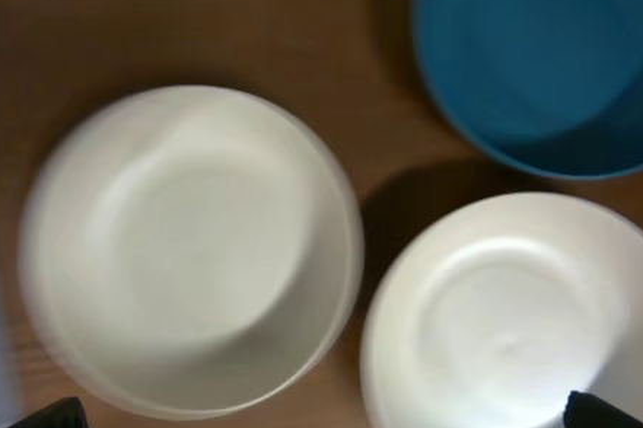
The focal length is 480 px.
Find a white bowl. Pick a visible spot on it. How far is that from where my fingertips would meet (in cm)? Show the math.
Where the fingertips would meet: at (314, 423), depth ≈ 9.5 cm
White bowl: at (191, 265), depth ≈ 33.0 cm
Forward = object depth − fingertip depth = 33.0 − 9.5 = 23.5 cm
Right of the fingertips ≈ -8.6 cm
Down from the fingertips ≈ -2.4 cm
Straight-line distance = √(forward² + right² + down²) = √(23.5² + (-8.6)² + (-2.4)²) = 25.1 cm
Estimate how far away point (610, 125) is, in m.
0.326
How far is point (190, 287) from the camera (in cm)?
33.0
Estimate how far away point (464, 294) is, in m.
0.326
